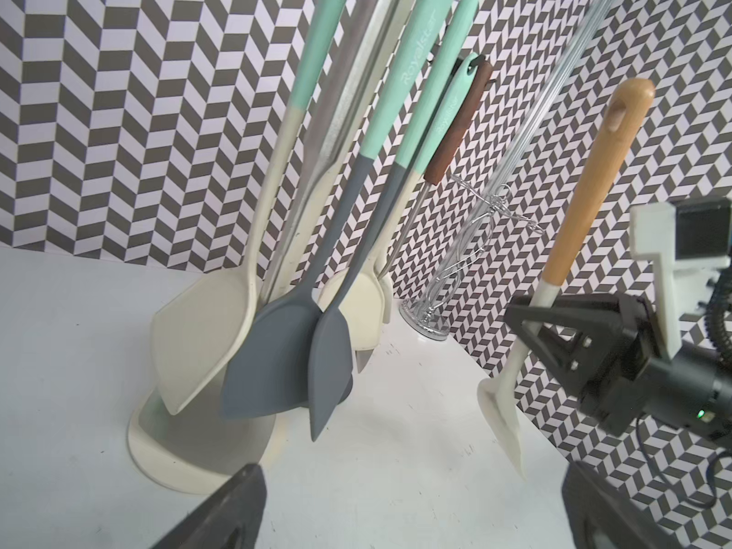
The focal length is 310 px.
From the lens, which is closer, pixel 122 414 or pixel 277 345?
pixel 277 345

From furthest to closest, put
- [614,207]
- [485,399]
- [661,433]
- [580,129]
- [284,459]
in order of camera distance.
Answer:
1. [580,129]
2. [614,207]
3. [661,433]
4. [284,459]
5. [485,399]

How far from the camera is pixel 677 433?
1.676 ft

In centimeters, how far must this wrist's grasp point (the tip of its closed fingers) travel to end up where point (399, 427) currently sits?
38.7

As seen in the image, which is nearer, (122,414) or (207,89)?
(122,414)

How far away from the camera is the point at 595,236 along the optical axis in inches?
25.56

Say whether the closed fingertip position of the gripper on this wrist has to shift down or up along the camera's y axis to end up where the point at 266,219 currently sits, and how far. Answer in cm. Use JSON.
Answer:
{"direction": "up", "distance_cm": 9.0}

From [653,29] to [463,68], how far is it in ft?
2.246

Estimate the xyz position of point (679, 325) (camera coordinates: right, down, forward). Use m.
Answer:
(0.205, 0.031, 0.178)

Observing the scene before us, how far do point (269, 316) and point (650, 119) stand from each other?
0.834m

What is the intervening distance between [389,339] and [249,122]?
43.0cm

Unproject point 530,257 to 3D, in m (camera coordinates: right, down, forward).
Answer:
(0.425, -0.039, 0.752)

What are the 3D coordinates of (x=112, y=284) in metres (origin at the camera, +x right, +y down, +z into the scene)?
(-0.322, 0.015, 0.437)

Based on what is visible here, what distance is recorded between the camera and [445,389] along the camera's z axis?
22.81 inches

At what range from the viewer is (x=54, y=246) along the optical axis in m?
0.440

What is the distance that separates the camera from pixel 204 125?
17.71 inches

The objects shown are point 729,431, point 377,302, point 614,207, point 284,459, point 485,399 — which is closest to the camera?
point 729,431

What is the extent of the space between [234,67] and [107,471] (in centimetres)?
43.3

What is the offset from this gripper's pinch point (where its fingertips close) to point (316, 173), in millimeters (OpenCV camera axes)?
(-40, -115, 111)

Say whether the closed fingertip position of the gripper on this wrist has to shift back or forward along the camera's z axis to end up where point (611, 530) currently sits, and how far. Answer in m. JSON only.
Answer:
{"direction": "back", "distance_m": 0.035}

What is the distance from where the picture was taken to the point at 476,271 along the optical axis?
86.2 centimetres

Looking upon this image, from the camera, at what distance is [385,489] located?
0.350 meters

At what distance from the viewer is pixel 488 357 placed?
0.802m

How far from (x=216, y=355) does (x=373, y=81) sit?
194mm

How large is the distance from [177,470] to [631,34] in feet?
3.501

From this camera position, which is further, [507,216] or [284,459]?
[507,216]

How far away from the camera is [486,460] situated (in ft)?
1.521
